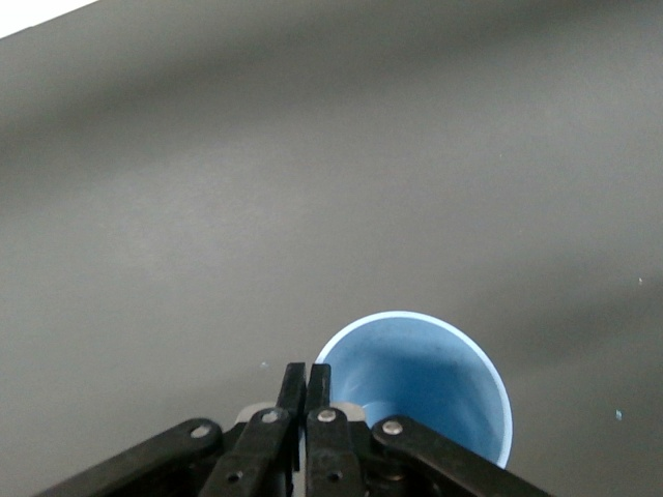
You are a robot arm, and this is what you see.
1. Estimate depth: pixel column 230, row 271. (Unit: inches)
19.0
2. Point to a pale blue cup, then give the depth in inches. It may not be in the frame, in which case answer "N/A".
column 414, row 384, 7.9 inches
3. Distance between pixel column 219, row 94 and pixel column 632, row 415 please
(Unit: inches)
23.8
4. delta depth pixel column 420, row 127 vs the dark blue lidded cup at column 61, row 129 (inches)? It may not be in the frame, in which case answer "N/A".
N/A
